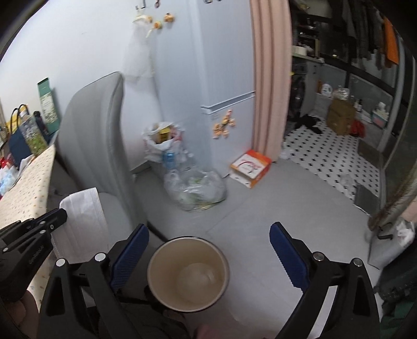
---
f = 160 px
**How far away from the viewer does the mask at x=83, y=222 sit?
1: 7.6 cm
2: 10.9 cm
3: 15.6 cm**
3

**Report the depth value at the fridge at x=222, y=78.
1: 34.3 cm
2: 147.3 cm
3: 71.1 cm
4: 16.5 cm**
3

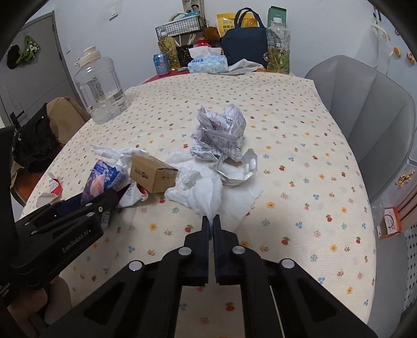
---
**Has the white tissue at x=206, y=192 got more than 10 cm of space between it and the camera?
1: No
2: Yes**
2

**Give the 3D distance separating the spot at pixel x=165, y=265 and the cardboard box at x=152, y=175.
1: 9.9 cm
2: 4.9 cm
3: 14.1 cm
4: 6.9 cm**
1

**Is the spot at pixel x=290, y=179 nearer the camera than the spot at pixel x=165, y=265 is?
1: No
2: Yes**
1

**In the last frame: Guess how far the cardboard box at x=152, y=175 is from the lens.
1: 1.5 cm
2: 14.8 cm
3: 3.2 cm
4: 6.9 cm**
2

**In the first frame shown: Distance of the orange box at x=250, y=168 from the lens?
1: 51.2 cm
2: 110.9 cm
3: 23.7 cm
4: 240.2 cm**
2

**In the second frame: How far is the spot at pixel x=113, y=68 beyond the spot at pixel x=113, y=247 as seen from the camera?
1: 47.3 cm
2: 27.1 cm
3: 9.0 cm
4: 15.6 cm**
4

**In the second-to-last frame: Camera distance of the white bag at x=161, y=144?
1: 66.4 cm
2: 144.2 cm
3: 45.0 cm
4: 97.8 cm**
4

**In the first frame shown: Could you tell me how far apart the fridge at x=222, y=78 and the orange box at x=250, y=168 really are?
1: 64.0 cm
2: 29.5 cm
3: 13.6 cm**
1

